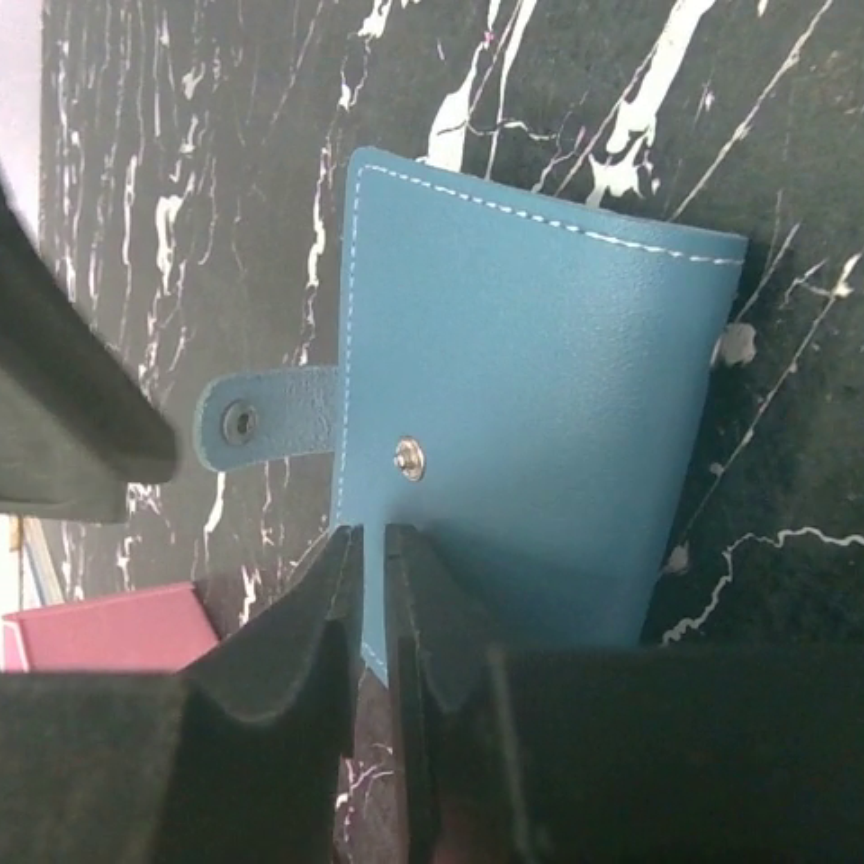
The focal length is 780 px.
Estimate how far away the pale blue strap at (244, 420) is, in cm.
16.5
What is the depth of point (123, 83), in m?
0.350
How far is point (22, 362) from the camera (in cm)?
16.3
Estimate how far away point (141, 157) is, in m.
0.338
